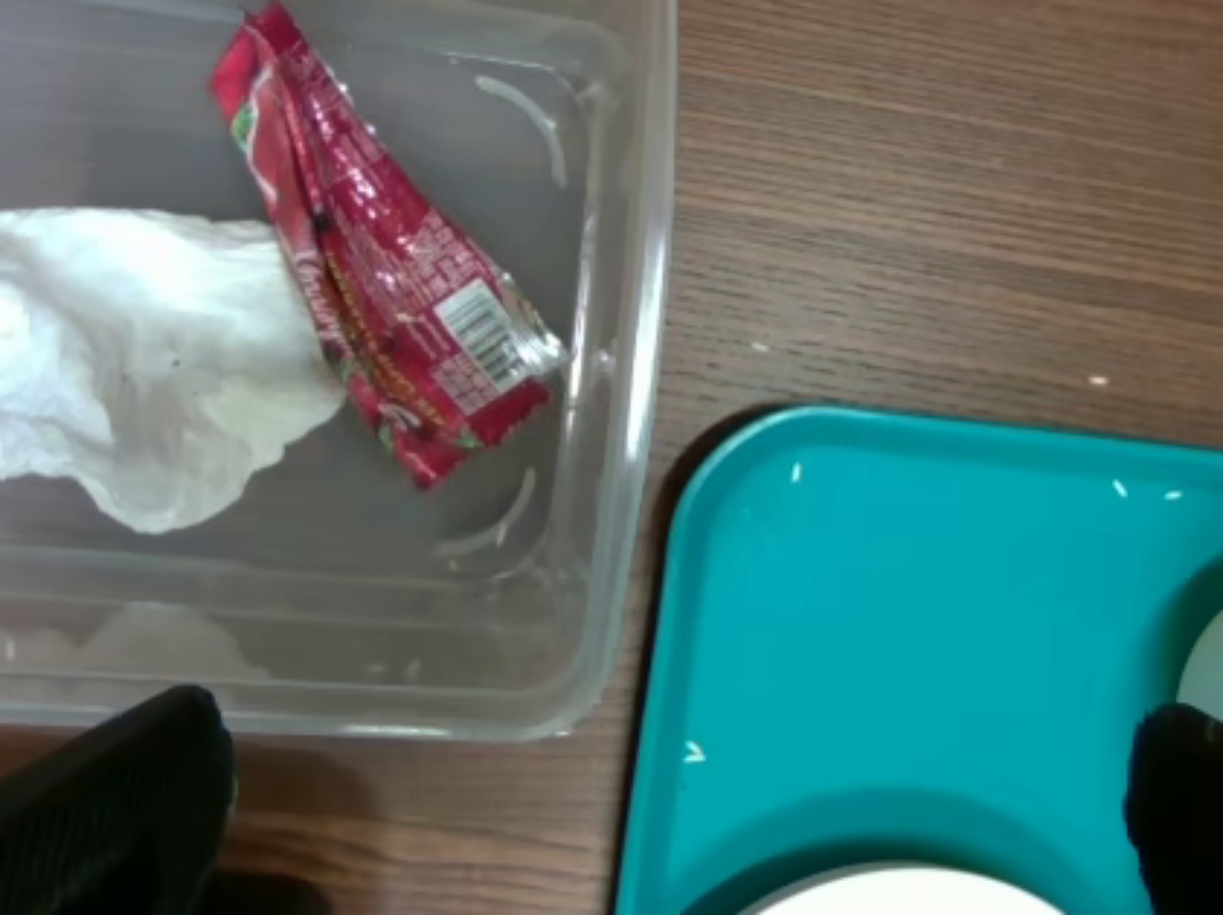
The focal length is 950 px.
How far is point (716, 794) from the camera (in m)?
0.31
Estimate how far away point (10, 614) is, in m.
0.28
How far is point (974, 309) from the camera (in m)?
0.32
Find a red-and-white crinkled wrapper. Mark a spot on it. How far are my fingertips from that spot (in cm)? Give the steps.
Where the fingertips would meet: at (673, 740), depth: about 9.5 cm
Red-and-white crinkled wrapper: at (443, 350), depth: about 27.9 cm
Forward = object depth - fingertip depth = 27.9 - 9.5 = 18.4 cm
Right of the fingertips: about -7.0 cm
Down from the fingertips: about -5.0 cm
Straight-line distance = sqrt(forward^2 + right^2 + down^2) = sqrt(18.4^2 + (-7.0)^2 + (-5.0)^2) = 20.3 cm
